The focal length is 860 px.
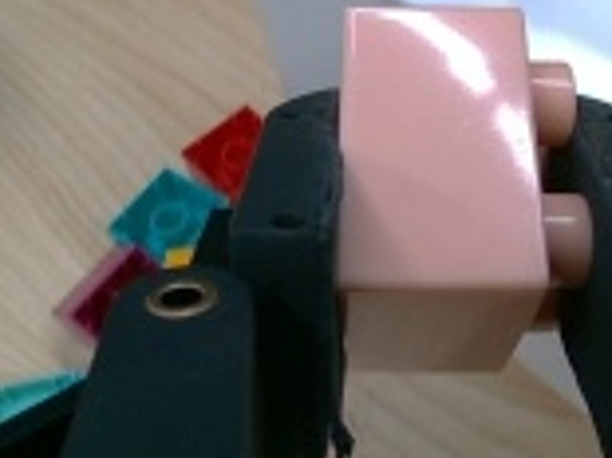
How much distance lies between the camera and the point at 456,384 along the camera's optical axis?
0.893 ft

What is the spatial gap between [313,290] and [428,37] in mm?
37

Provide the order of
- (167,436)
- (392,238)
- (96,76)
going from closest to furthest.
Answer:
1. (167,436)
2. (392,238)
3. (96,76)

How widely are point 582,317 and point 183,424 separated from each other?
4.7cm

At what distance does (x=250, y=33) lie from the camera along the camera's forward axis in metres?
0.380

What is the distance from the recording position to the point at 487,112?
0.093 meters

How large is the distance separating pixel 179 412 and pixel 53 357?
260 millimetres

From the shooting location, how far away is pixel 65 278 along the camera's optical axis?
1.066 feet

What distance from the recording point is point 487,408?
26.6cm

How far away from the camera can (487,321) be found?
3.58 inches

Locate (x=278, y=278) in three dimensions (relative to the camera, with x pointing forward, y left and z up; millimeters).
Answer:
(77, 2, -4)

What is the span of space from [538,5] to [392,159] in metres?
0.282

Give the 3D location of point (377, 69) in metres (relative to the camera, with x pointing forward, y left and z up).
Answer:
(0.096, -0.008, 0.018)

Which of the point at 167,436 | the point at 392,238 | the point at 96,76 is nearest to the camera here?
the point at 167,436

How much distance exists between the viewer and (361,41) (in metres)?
0.098

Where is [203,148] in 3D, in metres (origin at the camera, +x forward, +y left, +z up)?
(0.319, 0.037, 0.030)

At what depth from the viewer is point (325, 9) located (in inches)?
7.52

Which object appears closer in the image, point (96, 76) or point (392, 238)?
point (392, 238)

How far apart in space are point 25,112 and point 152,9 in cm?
7.5

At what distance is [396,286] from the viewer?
0.086 meters

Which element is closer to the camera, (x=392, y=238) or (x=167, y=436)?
(x=167, y=436)

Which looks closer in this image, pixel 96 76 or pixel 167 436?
pixel 167 436
